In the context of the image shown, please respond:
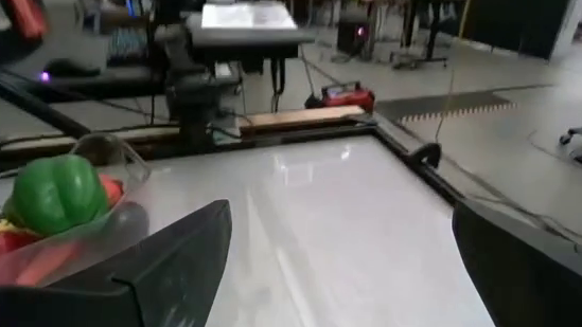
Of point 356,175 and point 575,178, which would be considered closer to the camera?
point 356,175

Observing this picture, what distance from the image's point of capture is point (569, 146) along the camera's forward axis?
2.83 m

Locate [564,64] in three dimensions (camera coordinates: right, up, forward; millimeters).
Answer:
(4363, 1591, 5158)

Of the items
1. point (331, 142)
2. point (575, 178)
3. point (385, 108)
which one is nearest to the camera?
point (331, 142)

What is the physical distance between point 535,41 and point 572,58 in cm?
72.5

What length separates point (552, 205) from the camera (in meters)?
2.10

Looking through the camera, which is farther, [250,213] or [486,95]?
[486,95]

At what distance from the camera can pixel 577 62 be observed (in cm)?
514.3

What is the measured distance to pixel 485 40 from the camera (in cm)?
570.3

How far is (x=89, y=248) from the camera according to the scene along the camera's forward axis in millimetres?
375

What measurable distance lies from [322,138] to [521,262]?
2.113ft

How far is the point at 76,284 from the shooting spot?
0.06 meters

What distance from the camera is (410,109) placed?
3454 mm

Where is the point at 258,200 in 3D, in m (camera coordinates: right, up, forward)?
(-0.049, -0.056, 0.521)

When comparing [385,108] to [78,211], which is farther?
[385,108]

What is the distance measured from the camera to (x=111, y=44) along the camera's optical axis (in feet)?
3.46

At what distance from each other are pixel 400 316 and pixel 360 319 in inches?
1.62

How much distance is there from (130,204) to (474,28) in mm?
6749

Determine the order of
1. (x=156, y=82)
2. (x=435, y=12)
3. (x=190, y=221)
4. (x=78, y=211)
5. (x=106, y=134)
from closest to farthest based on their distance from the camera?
1. (x=190, y=221)
2. (x=78, y=211)
3. (x=106, y=134)
4. (x=156, y=82)
5. (x=435, y=12)

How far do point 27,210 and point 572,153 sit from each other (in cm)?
354.1

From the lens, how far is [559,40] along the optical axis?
16.693 ft

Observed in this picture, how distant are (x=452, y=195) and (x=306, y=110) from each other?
17.13 inches

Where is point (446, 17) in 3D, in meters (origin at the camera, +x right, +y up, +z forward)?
(2.375, 2.231, 5.037)
